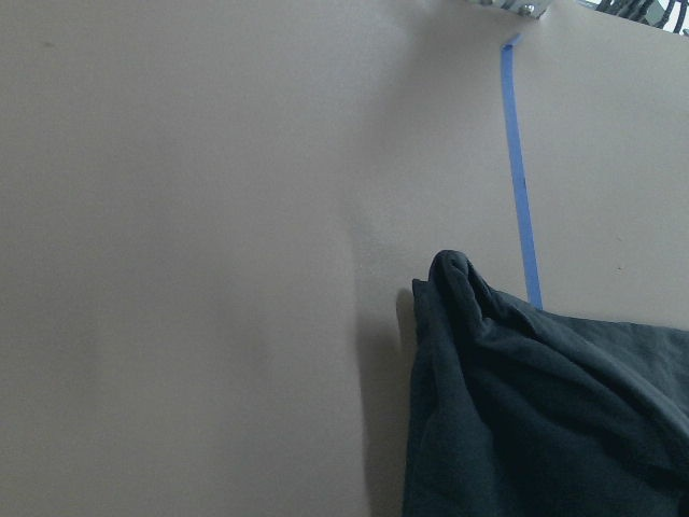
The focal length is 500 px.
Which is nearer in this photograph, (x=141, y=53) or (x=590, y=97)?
(x=141, y=53)

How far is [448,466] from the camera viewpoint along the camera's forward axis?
232 millimetres

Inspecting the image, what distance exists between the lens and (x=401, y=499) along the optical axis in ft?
0.827

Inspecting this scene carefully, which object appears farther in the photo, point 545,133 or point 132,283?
point 545,133

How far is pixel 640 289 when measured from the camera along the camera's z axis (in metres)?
0.341

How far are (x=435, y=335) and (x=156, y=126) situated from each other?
179mm

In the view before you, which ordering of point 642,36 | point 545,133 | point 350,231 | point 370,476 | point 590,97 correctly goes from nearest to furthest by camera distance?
1. point 370,476
2. point 350,231
3. point 545,133
4. point 590,97
5. point 642,36

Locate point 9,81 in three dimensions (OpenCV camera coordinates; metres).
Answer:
(-0.163, -0.088, 0.242)

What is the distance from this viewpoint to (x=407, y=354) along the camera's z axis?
27.3 centimetres

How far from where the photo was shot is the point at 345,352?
26.1cm

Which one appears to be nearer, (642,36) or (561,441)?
(561,441)

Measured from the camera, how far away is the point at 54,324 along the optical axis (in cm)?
22.2

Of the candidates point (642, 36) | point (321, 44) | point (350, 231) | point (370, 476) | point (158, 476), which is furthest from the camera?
point (642, 36)

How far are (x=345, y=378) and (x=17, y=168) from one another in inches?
7.34

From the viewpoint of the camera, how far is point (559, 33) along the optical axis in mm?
378

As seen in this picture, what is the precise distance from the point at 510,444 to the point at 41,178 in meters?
0.258

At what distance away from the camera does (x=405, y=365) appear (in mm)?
271

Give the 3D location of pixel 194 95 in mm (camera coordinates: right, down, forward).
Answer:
(-81, -90, 271)

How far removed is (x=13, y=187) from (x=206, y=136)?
9.3 centimetres

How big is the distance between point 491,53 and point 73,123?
10.61 inches

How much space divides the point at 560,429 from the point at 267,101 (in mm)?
230

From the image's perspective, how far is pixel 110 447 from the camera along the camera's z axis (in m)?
0.217

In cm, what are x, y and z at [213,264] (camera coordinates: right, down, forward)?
(-6.6, 0.1, 25.1)
